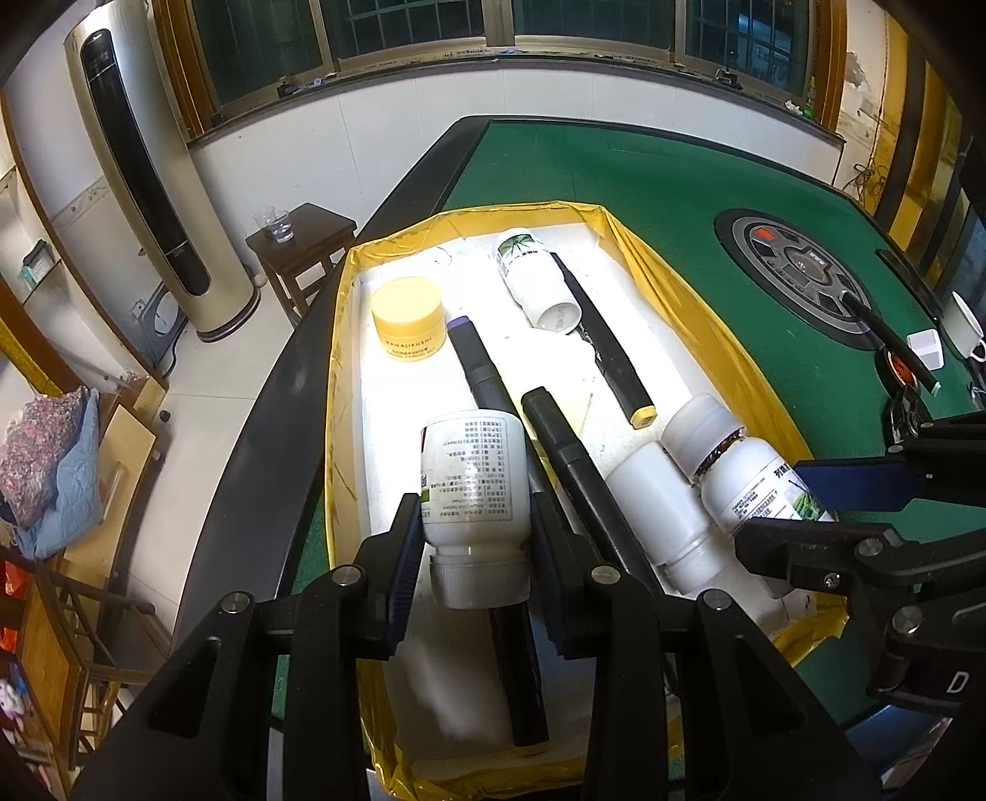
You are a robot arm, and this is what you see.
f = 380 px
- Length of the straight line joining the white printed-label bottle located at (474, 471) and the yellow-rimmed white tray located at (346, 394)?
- 9.0 cm
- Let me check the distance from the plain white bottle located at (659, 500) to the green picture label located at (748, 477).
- 3.7 cm
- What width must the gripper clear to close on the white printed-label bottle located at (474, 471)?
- 3.0 cm
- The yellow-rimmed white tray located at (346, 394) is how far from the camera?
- 16.4 cm
